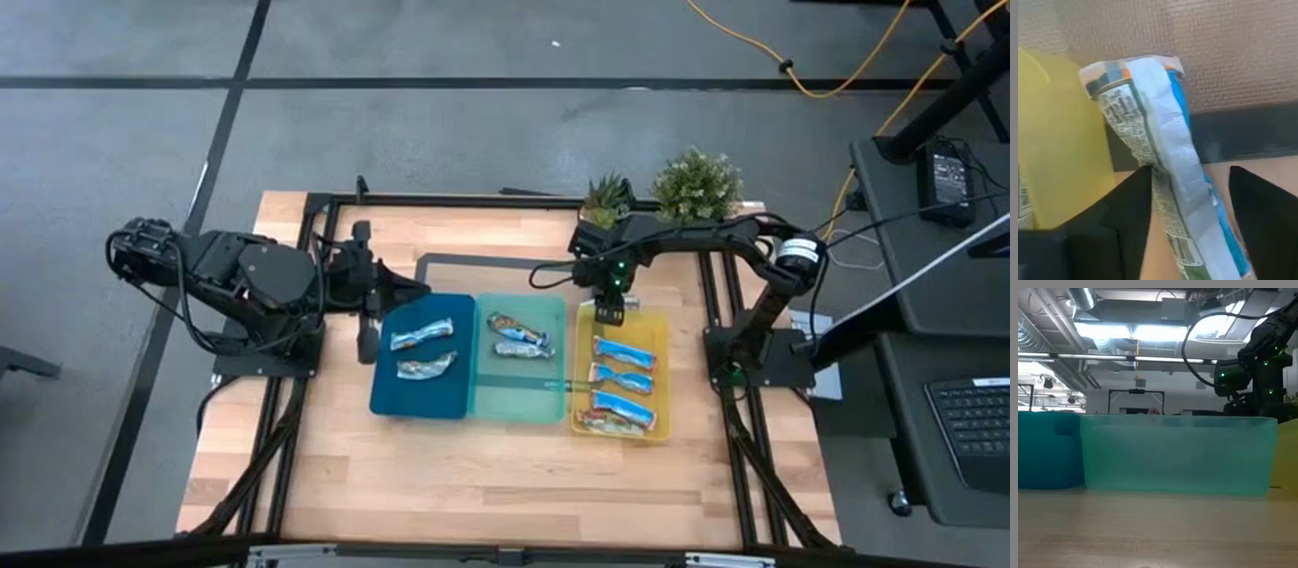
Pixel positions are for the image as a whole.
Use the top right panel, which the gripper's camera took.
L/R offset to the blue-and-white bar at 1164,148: 1.0 centimetres to the left
